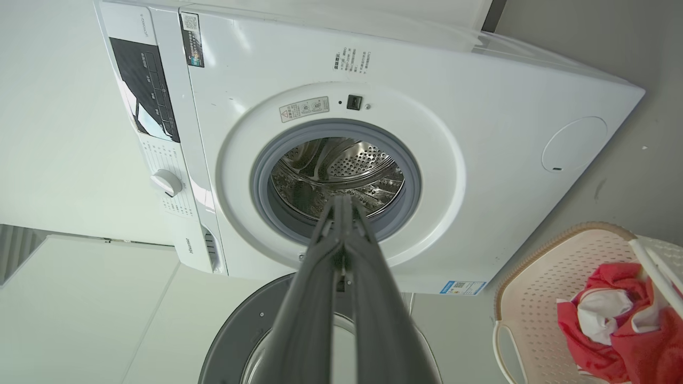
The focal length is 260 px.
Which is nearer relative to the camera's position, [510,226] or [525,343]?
[525,343]

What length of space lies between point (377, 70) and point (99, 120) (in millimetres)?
1220

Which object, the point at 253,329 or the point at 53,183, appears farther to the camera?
the point at 53,183

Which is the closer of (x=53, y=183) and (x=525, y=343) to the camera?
(x=525, y=343)

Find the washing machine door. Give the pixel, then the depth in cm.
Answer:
(240,331), 55.7 cm

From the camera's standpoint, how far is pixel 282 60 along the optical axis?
0.360 meters

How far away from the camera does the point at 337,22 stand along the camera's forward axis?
383 mm

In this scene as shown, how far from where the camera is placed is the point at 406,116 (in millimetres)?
428

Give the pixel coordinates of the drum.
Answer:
(341, 170)

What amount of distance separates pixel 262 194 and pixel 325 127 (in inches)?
7.80

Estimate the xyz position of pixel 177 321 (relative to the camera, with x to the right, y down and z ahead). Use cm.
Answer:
(-71.5, 58.7, 115.1)

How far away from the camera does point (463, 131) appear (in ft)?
1.402

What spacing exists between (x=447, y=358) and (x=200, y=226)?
950 mm

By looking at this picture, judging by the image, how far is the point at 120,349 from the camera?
105.3cm

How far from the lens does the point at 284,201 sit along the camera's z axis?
0.650 metres

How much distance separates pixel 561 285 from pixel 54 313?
189.4 cm

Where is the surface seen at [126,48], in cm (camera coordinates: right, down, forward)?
(-30.4, -20.4, 36.6)

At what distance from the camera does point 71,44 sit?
856 millimetres

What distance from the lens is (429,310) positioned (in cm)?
111.9
